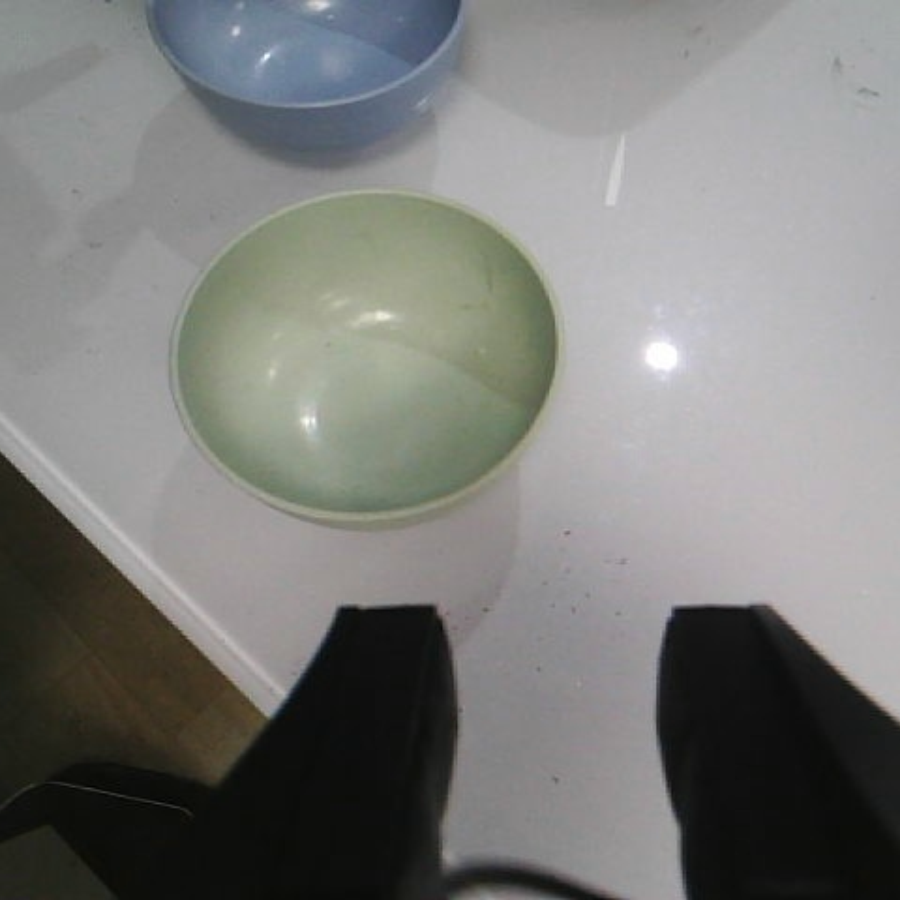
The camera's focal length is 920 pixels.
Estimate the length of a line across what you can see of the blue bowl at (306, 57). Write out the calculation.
Real span: about 10.8 cm
Edges: (180, 76), (443, 76)
Span in pixels = 443 - 180 = 263 px
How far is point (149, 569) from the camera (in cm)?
34.3
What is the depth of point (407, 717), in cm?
8.7
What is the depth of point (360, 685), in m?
0.093
